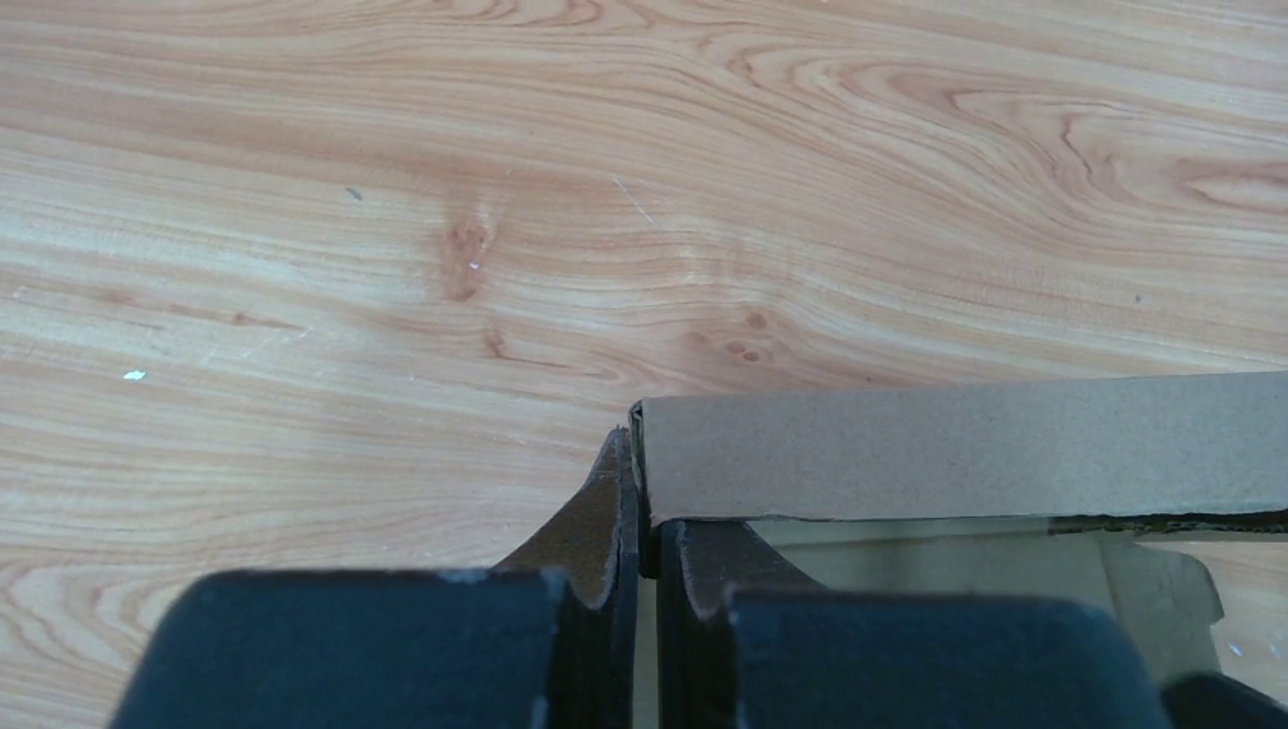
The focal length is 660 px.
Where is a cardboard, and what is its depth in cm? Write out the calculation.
Location: (1142, 447)
Edge pixels: (960, 387), (965, 516)
Span in pixels = √((965 − 960)² + (516 − 387)²) = 129 px
Physical span ≈ 2.0 cm
Depth = focal length × physical span / span in pixels = 660 × 2.0 / 129 = 10.2 cm
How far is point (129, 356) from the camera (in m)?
0.189
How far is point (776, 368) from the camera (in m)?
0.195
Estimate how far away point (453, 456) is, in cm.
18.5
